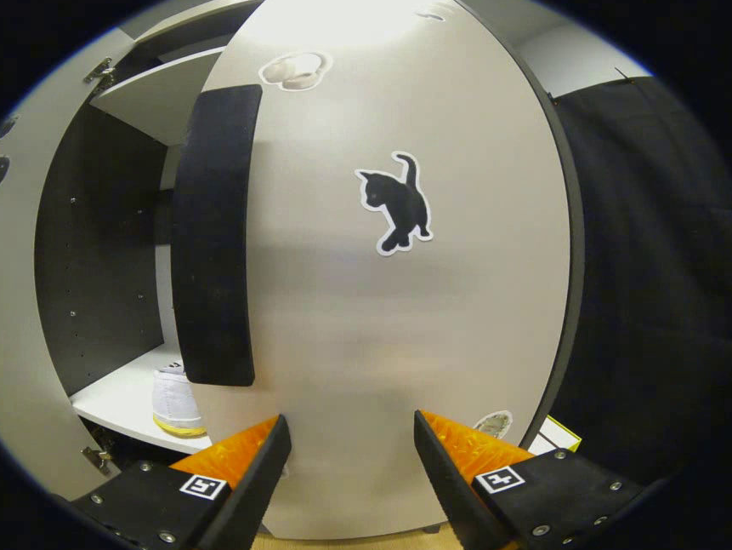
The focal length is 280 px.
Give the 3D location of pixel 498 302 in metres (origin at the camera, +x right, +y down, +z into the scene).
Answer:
(0.082, 0.018, 0.151)

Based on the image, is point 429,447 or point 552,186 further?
point 552,186

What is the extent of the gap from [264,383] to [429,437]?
9.6 centimetres

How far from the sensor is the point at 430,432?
0.384 feet

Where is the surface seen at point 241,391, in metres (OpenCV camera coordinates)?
(-0.071, 0.075, 0.129)

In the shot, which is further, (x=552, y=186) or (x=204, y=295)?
(x=552, y=186)

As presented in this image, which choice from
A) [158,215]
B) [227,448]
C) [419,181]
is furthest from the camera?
[158,215]

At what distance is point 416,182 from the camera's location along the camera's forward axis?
0.446 feet

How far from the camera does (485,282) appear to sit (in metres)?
0.148

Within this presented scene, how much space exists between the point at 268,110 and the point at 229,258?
9.9cm

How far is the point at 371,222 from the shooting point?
0.134m

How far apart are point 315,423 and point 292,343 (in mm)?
62

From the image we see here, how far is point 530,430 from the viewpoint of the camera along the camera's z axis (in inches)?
6.81

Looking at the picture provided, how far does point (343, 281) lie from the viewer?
134 millimetres

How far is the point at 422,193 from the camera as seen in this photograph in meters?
0.137

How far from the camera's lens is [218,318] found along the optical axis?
0.104 metres

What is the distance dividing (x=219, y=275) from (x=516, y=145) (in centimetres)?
20.0

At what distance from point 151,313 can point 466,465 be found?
1.812 ft

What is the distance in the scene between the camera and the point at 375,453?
0.483ft

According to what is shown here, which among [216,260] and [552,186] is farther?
[552,186]

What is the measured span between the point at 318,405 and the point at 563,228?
0.702 feet

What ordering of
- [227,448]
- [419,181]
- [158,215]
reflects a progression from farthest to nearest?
[158,215]
[419,181]
[227,448]

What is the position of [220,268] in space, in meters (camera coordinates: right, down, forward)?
(-0.061, -0.004, 0.103)
